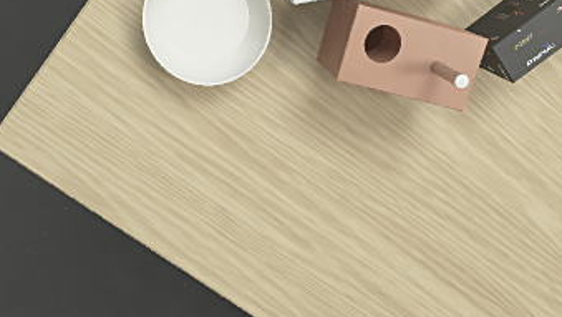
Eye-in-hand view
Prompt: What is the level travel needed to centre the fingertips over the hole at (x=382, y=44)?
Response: 11 centimeters

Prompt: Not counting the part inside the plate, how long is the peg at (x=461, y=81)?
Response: 5 centimeters

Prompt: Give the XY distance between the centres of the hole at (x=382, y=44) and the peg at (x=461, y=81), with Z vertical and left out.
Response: 4 centimeters

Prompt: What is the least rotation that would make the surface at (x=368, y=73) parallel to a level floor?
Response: 0 deg

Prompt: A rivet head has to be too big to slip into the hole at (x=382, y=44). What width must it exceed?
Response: 2 centimeters

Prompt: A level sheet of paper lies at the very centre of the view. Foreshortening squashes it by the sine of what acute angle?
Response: 71 deg

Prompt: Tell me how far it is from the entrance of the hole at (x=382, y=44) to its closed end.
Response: 4 centimeters

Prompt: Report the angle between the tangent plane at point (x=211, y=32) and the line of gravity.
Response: 90 deg

